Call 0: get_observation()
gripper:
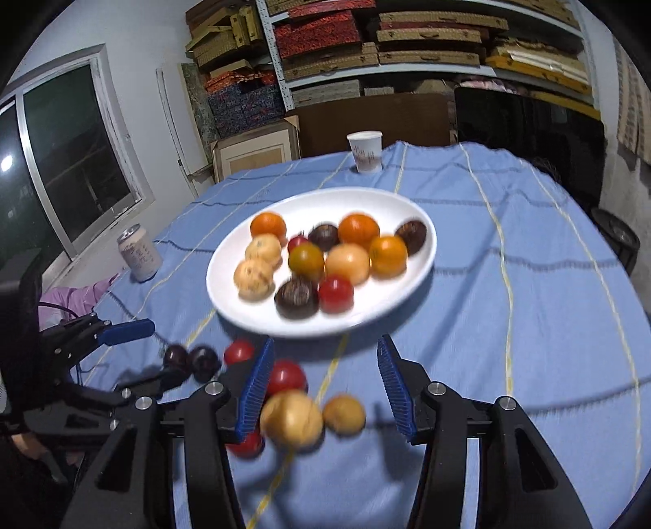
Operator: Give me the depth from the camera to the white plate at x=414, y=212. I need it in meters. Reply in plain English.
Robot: It's 0.276 metres away.
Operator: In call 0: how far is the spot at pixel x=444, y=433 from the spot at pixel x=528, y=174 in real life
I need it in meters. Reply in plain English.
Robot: I'd say 0.552 metres.
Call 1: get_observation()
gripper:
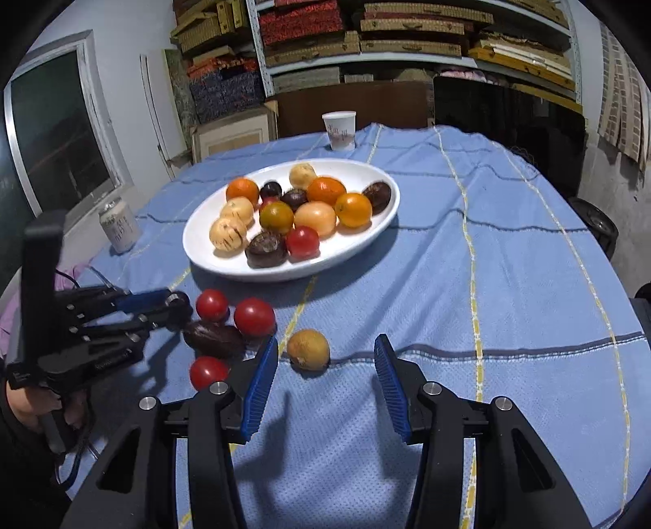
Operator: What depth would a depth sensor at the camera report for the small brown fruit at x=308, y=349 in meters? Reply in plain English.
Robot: About 0.152 metres.
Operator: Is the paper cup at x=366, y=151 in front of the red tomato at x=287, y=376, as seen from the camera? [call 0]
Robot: Nope.
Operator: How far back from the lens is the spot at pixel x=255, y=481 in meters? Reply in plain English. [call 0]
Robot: Maybe 0.125 metres.
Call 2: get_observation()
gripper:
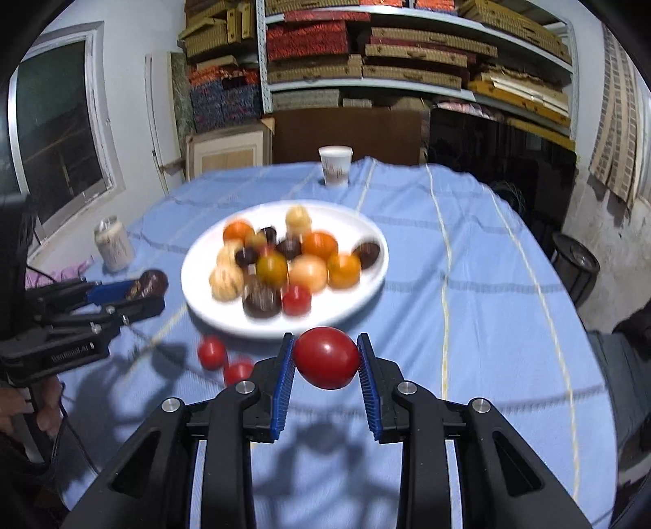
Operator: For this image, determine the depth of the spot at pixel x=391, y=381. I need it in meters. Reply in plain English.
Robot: 0.080 metres from the camera.
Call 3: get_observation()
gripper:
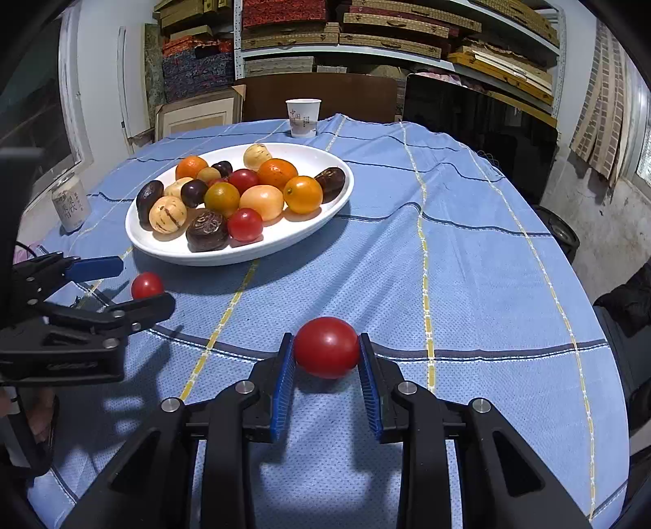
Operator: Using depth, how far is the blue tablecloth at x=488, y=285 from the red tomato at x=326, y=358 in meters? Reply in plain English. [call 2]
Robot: roughly 0.278 metres
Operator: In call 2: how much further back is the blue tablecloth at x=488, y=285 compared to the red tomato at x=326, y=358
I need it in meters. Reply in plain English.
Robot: About 0.179 metres further away.
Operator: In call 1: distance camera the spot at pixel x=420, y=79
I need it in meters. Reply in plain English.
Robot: The depth is 0.966 metres.
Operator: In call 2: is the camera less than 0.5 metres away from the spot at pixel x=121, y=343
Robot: Yep.
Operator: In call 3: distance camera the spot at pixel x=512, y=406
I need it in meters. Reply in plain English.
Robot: Approximately 0.117 metres.
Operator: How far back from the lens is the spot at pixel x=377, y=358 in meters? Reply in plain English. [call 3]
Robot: The camera is 0.097 metres from the spot at pixel x=377, y=358.
